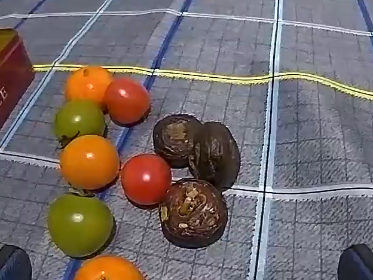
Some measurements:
Planning a pinch grasp on the red tomato at (144, 179): how wide is it? In mm, please. Answer: 31mm.
Give me the depth of the red tomato at (144, 179). In mm, please. Answer: 211mm.
